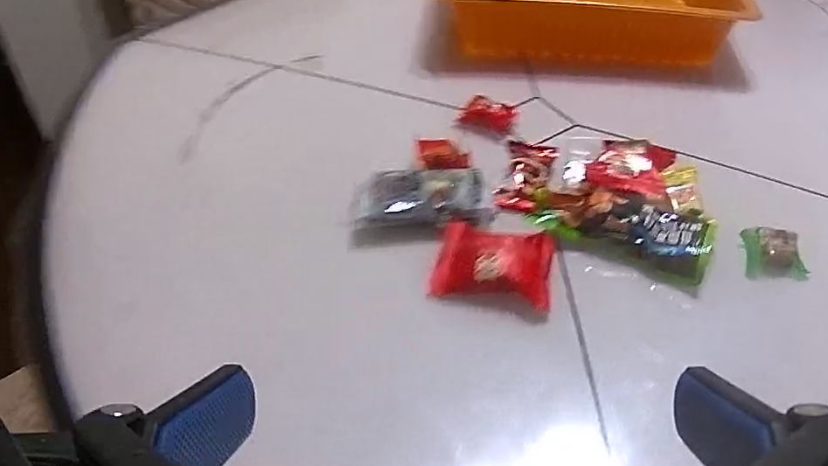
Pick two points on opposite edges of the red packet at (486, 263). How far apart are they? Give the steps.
Physical size: about 6.3 cm
Opposite edges: (438, 256), (549, 273)
Size in the image = sqrt((549 - 438)^2 + (273 - 256)^2) = 112 px
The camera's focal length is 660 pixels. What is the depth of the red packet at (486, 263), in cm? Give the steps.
Distance = focal length * physical size / size in the image = 660 * 6.3 / 112 = 37.1 cm
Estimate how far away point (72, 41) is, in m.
1.287
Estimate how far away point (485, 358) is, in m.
0.342
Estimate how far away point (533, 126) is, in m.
0.483
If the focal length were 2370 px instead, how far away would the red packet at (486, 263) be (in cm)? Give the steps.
Distance = focal length * physical size / size in the image = 2370 * 6.3 / 112 = 133.3 cm
